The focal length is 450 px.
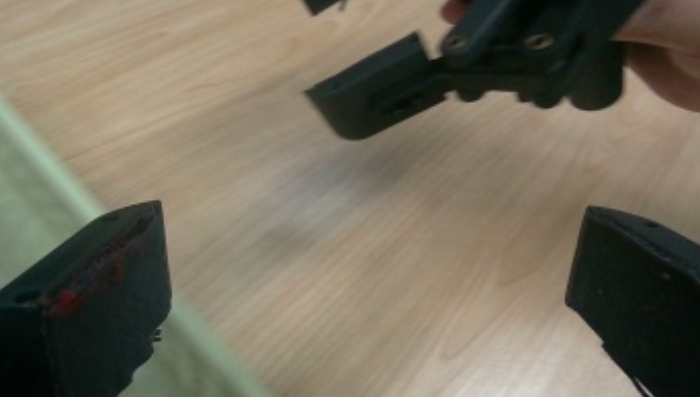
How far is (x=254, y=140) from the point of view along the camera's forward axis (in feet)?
0.911

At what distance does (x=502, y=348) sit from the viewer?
0.231 metres

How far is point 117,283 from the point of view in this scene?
6.8cm

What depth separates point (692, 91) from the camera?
0.183 meters

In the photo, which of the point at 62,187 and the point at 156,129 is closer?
the point at 62,187

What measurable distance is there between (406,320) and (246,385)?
3.37 inches

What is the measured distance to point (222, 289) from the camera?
0.710 ft

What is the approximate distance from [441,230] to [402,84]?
5.88 inches

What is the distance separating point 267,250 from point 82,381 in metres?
0.175

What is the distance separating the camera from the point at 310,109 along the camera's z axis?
0.998ft

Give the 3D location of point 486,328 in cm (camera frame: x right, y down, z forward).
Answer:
(7.1, 6.9, 23.6)

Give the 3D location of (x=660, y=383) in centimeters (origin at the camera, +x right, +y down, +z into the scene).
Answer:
(5.0, 3.0, 7.2)

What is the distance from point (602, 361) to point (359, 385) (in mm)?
134

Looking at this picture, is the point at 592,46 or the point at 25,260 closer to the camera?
the point at 592,46

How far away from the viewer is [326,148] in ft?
0.940

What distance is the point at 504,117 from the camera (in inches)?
13.44

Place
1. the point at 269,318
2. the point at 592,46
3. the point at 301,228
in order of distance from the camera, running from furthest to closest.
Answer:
1. the point at 301,228
2. the point at 269,318
3. the point at 592,46

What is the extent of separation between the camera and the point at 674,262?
2.76 inches

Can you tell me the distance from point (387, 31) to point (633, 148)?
0.213 m

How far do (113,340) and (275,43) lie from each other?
30.5 cm

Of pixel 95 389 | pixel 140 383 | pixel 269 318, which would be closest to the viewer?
pixel 95 389

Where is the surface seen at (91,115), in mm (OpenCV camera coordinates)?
(-157, -50, 261)

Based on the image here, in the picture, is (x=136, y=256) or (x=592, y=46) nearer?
(x=136, y=256)
